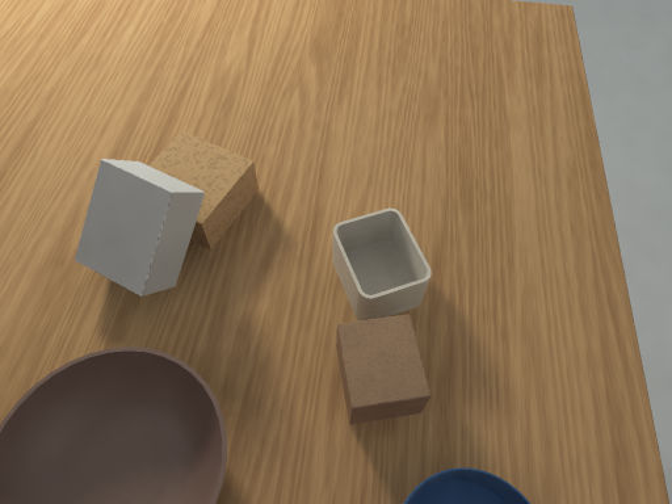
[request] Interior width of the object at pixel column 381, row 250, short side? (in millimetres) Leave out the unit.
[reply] 54
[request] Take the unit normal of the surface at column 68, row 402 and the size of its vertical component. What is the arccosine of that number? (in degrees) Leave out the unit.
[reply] 52
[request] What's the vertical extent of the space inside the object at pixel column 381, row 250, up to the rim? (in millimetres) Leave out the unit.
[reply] 42
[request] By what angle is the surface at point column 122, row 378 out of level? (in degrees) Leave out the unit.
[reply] 51
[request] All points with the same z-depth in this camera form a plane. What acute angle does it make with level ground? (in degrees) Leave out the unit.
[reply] 32
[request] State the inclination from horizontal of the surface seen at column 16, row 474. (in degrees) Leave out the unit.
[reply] 54
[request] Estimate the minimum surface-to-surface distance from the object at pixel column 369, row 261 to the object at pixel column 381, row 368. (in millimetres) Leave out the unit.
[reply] 16
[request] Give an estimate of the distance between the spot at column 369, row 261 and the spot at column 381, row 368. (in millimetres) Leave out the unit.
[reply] 118
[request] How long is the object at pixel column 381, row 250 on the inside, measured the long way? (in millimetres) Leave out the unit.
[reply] 67
